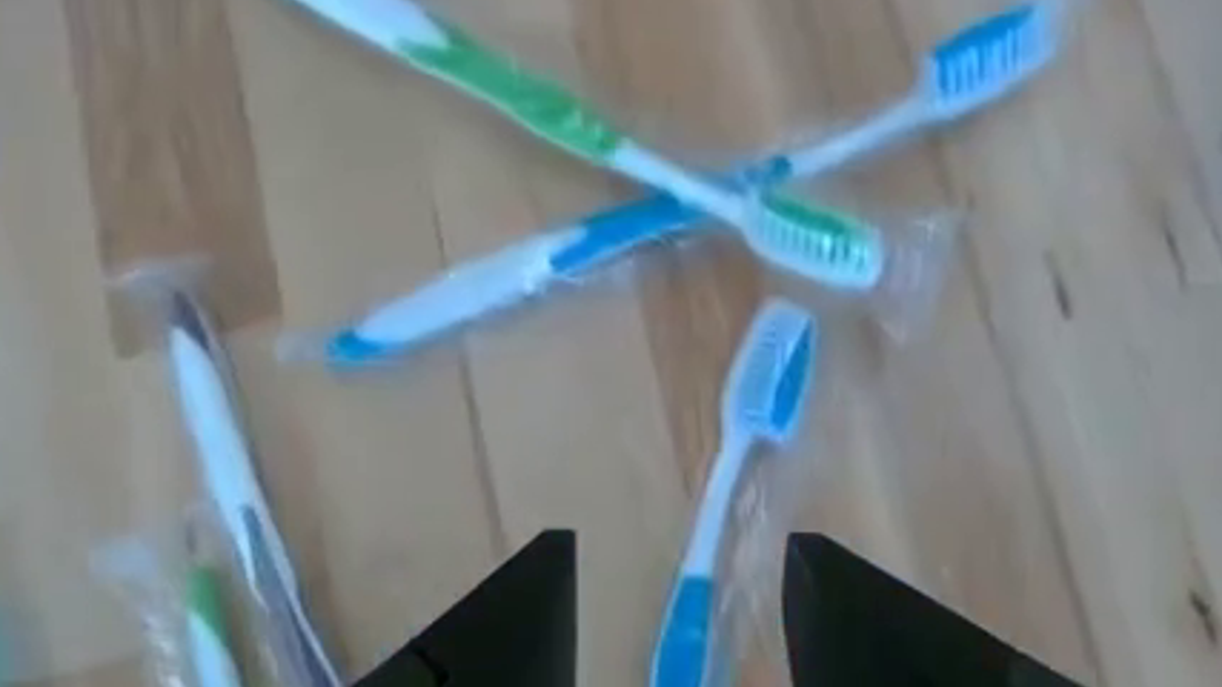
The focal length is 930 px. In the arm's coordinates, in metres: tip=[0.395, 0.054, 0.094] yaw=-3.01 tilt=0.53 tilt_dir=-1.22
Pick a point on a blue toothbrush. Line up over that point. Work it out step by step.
Blue toothbrush: at (685, 605)
Where the gripper would land: (697, 565)
Gap right in the image ≈ -0.002 m
Gap up in the image ≈ -0.010 m
Image right, in the arm's axes = (cos(yaw), sin(yaw)) = (cos(-3.01), sin(-3.01)) = (-0.991, -0.131)
Image up, in the arm's axes = (-sin(yaw), cos(yaw)) = (0.131, -0.991)
Move = gap right × image right + gap up × image up = -0.002 × (-0.991, -0.131) + (-0.010) × (0.131, -0.991) = (0.001, 0.010) m
Target = tip + move = (0.395, 0.054) + (0.001, 0.010) = (0.396, 0.064) m
Distance to move = √(0.001² + 0.010²) = 0.010 m
Lined up to begin with (within 0.02 m)? 0.010 < 0.02, so yes
